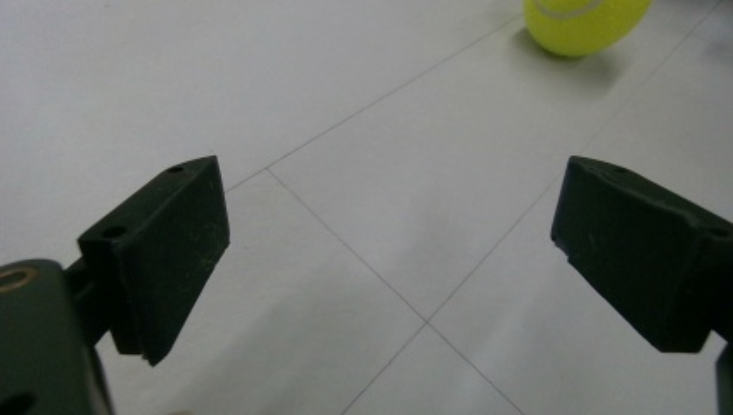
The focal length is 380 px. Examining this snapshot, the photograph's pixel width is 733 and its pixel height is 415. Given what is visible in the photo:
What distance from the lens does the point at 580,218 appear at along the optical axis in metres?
0.085

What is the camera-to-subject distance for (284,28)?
22.3 centimetres

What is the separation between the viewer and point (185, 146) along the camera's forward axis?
0.539ft

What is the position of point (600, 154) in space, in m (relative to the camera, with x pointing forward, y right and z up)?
(0.185, 0.118, 0.026)

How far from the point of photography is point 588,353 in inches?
5.02

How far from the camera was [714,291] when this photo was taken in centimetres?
6.1

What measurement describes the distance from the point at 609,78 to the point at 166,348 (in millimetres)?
264

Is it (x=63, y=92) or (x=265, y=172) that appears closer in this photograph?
(x=265, y=172)

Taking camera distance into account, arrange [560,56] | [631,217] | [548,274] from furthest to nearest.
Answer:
1. [560,56]
2. [548,274]
3. [631,217]

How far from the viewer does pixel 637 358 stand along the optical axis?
5.05 inches

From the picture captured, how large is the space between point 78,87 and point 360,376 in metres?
0.189

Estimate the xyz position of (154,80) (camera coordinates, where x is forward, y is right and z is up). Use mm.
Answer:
(188, -106, 64)

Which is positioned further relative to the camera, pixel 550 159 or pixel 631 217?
pixel 550 159

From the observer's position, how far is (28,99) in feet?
0.571

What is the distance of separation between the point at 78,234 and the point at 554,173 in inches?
7.84

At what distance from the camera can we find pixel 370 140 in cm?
17.4

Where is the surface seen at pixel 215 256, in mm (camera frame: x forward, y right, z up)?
(90, -36, -12)

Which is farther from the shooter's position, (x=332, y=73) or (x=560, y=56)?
(x=560, y=56)

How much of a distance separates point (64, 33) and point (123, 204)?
0.662ft

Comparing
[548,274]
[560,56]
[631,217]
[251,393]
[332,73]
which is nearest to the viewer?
[631,217]

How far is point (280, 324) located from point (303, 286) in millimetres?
15

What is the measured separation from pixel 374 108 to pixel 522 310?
4.51 inches

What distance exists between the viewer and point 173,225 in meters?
0.073
